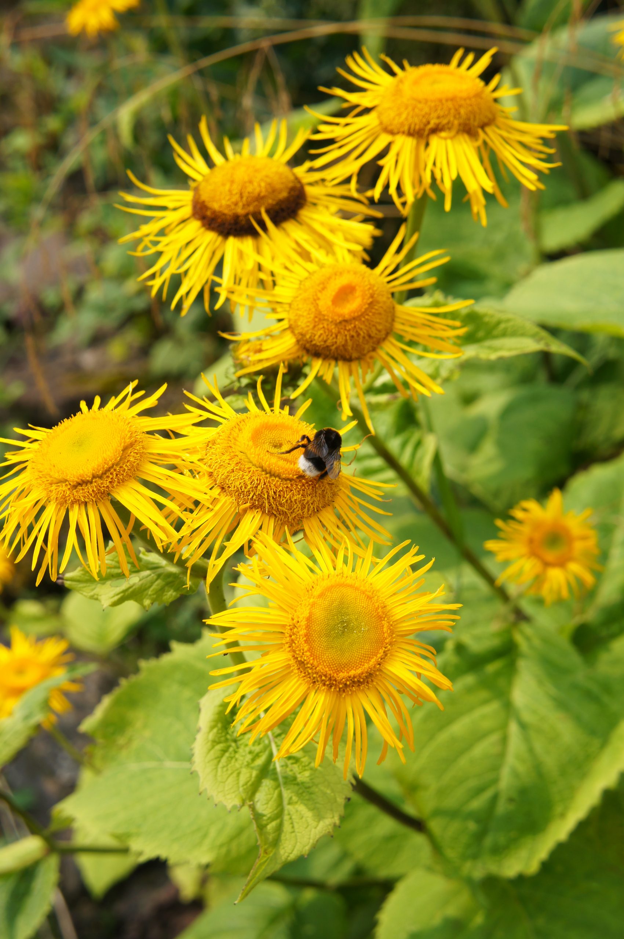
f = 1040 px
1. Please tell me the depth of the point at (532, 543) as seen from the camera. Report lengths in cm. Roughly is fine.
38 centimetres
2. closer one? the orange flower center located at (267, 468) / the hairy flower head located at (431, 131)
the orange flower center
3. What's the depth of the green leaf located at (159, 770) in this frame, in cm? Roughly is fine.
33 centimetres
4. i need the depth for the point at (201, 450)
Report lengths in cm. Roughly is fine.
25 centimetres
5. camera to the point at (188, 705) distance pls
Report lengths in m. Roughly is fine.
0.34 metres
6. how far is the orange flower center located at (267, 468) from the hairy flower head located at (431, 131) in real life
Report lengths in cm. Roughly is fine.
12 centimetres
